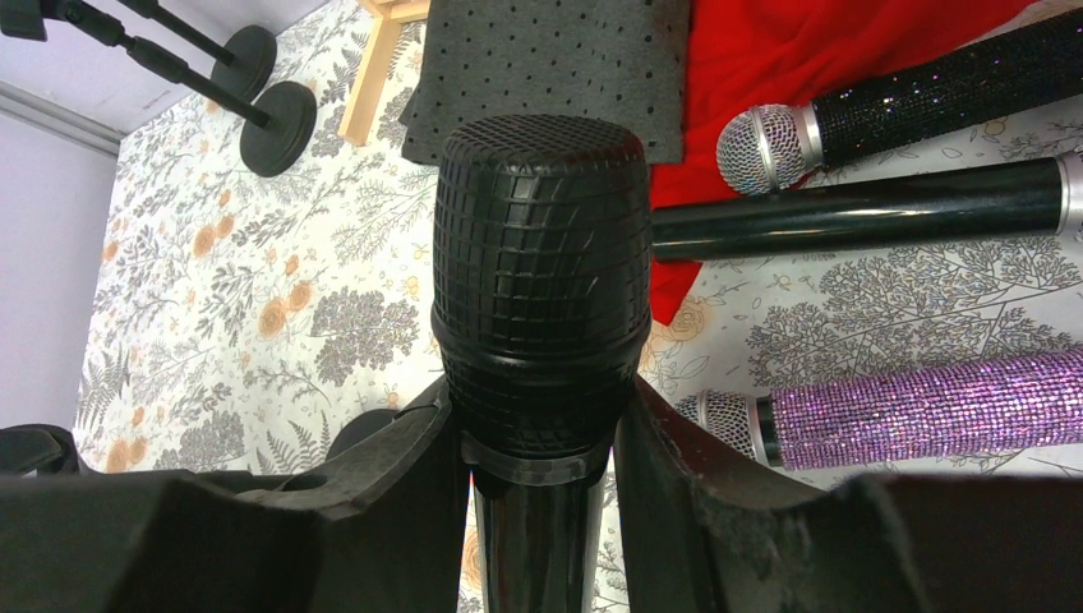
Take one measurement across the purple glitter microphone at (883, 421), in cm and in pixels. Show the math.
Physical size ≈ 3.7 cm
Opposite edges: (879, 377), (888, 459)
Apparent size = √((888 - 879)² + (459 - 377)²) = 82 px
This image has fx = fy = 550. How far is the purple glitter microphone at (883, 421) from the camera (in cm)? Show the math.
Distance from the camera = focal length · physical size / apparent size = 550 · 3.7 / 82 = 24.8 cm
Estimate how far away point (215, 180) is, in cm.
65.4
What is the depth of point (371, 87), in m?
0.530
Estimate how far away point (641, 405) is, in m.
0.112
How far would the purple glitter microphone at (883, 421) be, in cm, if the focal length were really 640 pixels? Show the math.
Distance from the camera = focal length · physical size / apparent size = 640 · 3.7 / 82 = 28.9 cm
